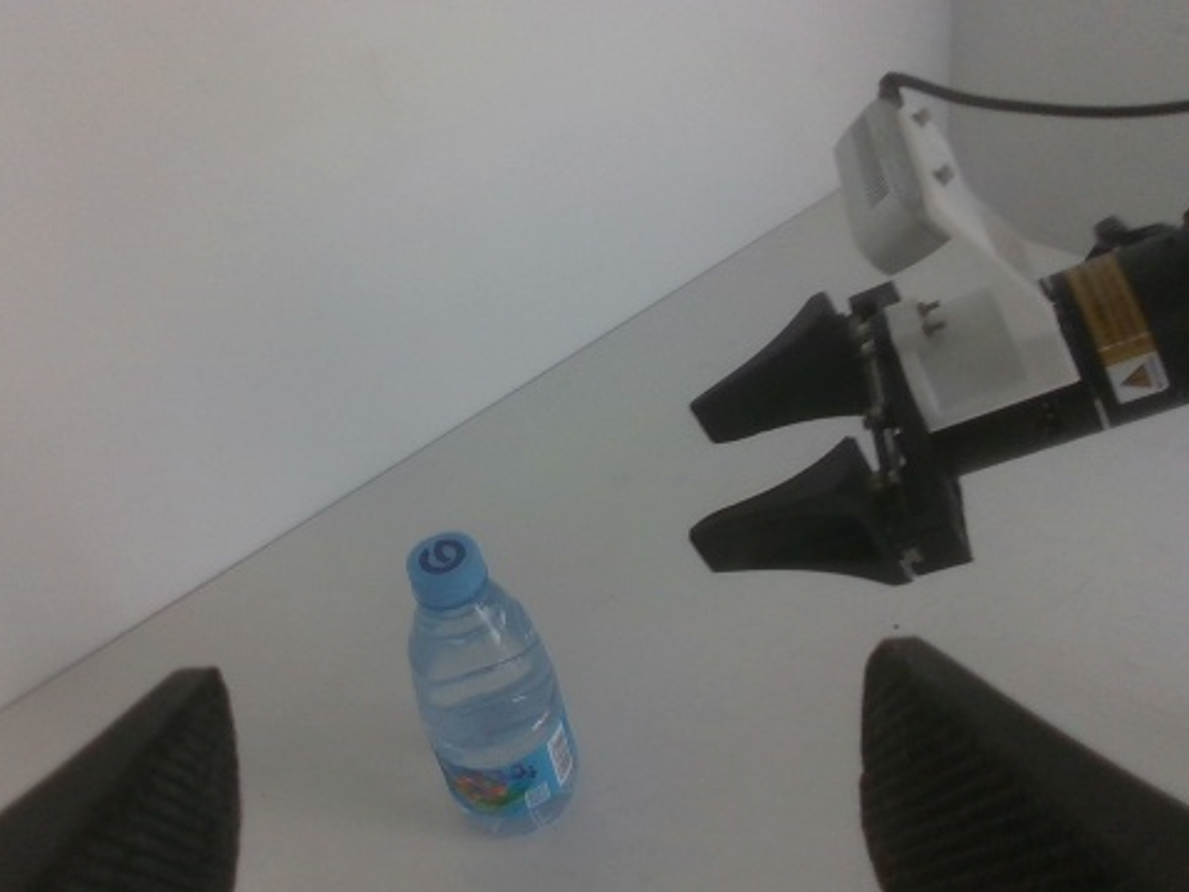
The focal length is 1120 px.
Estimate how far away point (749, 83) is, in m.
0.83
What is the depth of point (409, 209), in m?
0.70
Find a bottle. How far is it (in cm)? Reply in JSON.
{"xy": [491, 709], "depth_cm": 47.9}
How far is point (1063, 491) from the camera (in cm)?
63.7
